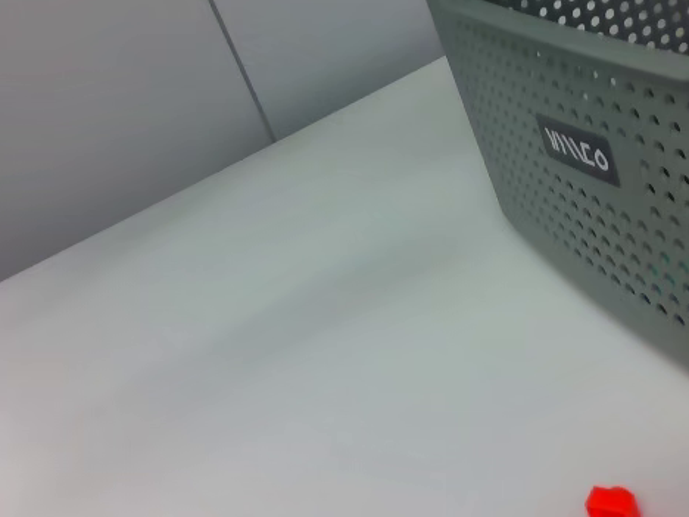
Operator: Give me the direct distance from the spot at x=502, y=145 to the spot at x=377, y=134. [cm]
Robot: 29.0 centimetres
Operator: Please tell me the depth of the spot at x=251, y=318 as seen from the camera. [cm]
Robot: 57.1 centimetres
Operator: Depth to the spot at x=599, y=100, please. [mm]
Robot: 335 millimetres
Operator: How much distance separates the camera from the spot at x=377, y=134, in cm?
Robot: 74.1 centimetres
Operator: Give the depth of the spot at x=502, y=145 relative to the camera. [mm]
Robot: 460 millimetres
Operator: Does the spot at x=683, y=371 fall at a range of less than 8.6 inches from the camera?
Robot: no
